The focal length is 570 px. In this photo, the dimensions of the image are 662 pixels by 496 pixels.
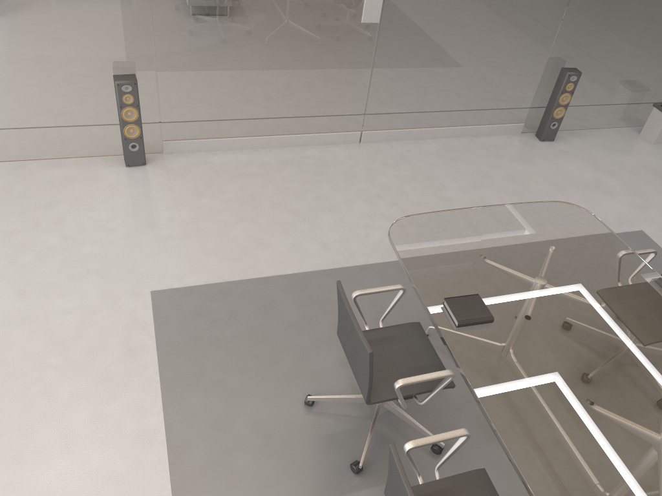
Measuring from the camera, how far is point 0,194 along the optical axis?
4024 millimetres

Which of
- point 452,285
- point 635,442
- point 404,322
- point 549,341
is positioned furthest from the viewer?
point 404,322

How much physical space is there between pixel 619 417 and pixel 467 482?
25.8 inches

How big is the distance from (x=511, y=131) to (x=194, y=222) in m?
3.29

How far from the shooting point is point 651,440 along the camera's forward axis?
7.27 feet

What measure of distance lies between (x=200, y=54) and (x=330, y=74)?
1046 mm

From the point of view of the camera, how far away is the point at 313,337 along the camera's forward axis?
3354 millimetres

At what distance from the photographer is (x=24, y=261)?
3.56m

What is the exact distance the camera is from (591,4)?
4.97 meters

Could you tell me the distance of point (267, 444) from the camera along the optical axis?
9.19 ft

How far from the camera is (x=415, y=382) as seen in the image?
7.86 feet

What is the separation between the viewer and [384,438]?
2900mm

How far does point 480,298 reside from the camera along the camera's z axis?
2.67m

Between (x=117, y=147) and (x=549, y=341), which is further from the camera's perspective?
(x=117, y=147)

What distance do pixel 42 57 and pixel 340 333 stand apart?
2905 millimetres

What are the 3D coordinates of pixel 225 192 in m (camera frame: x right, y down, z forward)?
(-0.80, -0.43, 4.36)

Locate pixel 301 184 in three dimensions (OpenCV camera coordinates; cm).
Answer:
(-23, -51, 456)

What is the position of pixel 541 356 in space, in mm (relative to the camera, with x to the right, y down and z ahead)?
(911, 469, 2481)

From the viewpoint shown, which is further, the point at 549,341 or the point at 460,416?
the point at 460,416

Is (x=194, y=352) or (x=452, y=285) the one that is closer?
(x=452, y=285)

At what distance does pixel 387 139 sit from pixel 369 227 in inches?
52.0

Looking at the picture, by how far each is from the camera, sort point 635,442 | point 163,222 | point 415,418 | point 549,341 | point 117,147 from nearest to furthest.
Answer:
point 635,442
point 549,341
point 415,418
point 163,222
point 117,147

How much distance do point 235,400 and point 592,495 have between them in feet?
5.61
